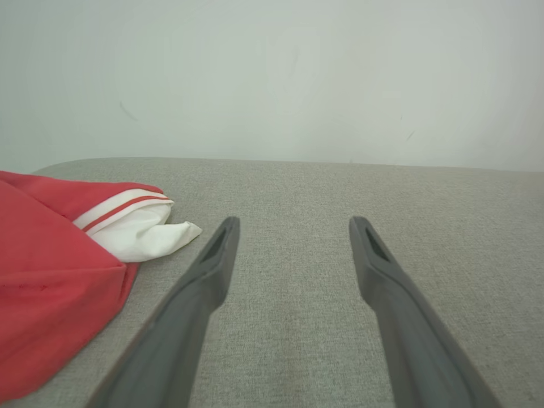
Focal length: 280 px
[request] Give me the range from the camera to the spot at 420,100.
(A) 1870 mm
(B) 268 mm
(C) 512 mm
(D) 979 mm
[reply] C
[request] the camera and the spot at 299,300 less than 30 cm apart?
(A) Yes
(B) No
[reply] A
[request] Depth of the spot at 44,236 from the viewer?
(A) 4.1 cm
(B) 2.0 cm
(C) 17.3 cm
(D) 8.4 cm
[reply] C
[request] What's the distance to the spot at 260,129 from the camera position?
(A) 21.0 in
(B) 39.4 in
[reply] A
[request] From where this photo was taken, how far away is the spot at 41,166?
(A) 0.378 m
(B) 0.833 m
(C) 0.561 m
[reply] C
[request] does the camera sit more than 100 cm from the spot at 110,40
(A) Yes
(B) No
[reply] B
